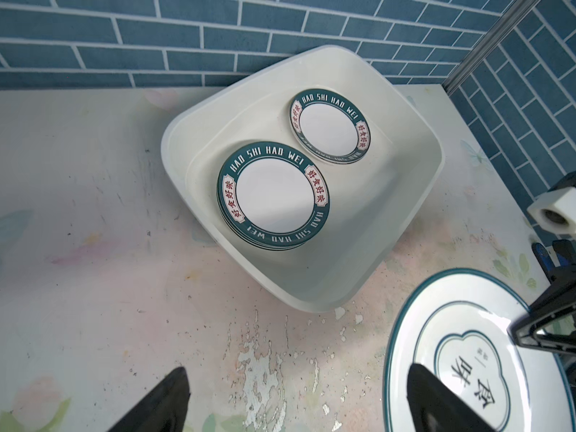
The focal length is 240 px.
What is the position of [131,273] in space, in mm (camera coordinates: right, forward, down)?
(-208, 326, 73)

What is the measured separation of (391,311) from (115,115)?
1.821 ft

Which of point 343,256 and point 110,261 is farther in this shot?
point 343,256

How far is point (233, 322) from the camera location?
332 millimetres

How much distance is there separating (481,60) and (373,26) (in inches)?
16.78

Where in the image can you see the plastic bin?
[401,209]

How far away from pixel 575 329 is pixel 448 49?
2.453 ft

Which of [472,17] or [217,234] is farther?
[472,17]

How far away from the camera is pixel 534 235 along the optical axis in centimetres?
60.3

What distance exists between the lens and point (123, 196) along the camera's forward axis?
368 mm

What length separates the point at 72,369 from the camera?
10.65 inches

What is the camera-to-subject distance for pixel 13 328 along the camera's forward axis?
275mm

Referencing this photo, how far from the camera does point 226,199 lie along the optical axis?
368 mm

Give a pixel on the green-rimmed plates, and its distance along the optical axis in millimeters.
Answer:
[274, 194], 406 millimeters

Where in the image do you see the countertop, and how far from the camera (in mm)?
[72, 299], 299 mm

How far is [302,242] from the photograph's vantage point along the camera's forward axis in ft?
1.219

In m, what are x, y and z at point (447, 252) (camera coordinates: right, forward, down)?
(0.338, 0.494, 0.074)

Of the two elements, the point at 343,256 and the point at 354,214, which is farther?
the point at 354,214

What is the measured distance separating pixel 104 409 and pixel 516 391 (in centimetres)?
40.7

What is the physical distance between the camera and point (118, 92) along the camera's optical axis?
43.9 cm
